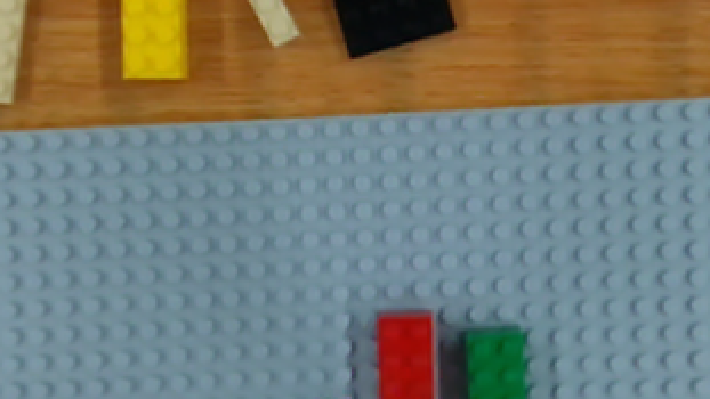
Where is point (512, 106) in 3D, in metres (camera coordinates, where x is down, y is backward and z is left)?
(-0.027, -0.298, -0.046)

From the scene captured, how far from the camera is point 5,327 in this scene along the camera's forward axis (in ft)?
1.014

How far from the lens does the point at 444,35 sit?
0.297m

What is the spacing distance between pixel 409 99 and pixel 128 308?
0.102 m

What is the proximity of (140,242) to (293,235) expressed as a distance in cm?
4.5

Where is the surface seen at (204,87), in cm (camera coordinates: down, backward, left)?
(-3.3, -30.2, 4.4)

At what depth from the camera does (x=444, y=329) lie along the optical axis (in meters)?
0.303

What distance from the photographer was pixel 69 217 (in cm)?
30.5

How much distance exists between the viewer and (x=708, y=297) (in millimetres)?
299

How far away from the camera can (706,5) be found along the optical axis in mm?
293

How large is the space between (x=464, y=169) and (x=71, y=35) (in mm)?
121

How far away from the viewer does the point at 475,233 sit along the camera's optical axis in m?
0.299

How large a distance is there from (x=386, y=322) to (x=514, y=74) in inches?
3.18

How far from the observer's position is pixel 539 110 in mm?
296

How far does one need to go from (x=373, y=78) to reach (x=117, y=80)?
0.075 meters

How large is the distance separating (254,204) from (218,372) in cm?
5.1

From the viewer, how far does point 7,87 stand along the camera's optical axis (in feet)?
0.983

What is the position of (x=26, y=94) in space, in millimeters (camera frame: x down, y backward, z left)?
(-31, -304, 96)
